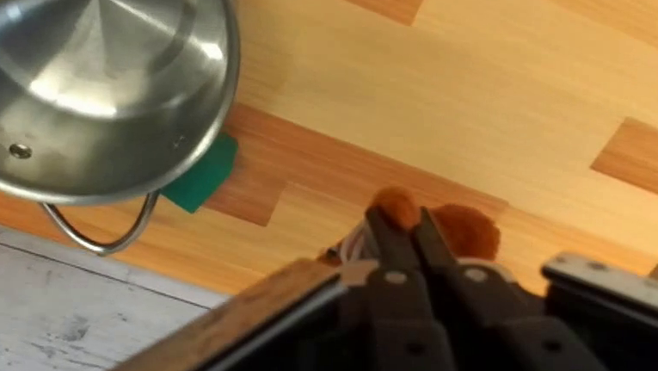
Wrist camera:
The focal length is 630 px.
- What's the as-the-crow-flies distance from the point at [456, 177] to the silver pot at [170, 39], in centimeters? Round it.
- Estimated: 15cm.
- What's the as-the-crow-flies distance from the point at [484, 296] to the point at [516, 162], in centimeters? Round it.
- Estimated: 19cm.
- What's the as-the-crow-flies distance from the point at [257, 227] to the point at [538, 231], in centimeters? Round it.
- Estimated: 14cm.
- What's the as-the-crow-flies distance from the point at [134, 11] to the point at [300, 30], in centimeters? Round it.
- Estimated: 7cm.
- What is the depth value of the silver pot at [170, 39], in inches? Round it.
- Maybe 10in.
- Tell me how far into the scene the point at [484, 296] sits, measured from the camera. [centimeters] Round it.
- That's 12cm.
